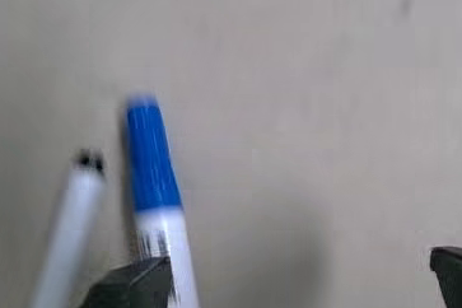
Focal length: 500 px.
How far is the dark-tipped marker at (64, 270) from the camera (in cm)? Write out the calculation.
Real size ≈ 1.0 cm
Opposite edges: (42, 264), (78, 274)
Size in the image = √((78 - 42)² + (274 - 264)²) = 37 px
Distance from the camera = focal length × real size / size in the image = 500 × 1.0 / 37 = 13.5 cm
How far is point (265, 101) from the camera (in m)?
0.149
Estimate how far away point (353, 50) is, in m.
0.150
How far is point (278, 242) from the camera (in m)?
0.146
